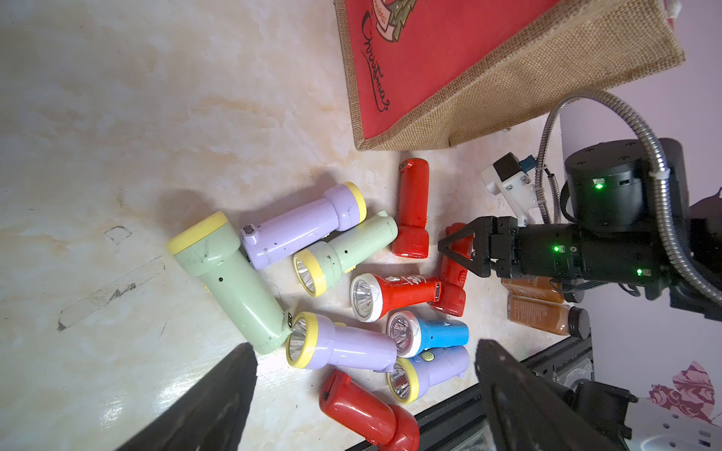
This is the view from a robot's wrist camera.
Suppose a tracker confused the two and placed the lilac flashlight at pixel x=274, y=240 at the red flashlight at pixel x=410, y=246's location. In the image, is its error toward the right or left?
right
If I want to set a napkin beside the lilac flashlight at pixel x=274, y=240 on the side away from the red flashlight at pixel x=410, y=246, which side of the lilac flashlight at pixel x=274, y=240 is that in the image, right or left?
left
